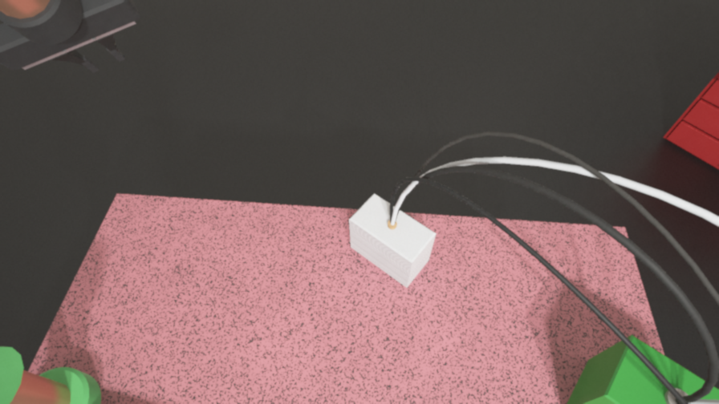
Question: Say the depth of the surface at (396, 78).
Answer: About 177 centimetres from the camera.

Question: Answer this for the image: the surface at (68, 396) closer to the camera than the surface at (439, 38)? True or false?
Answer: true

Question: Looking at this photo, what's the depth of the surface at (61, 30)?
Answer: The depth is 40 centimetres.

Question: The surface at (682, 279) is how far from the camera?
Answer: It's 125 centimetres away.

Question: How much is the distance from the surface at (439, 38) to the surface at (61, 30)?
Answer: It's about 175 centimetres.

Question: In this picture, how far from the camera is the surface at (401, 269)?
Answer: That's 56 centimetres.

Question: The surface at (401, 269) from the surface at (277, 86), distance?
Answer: Around 138 centimetres.

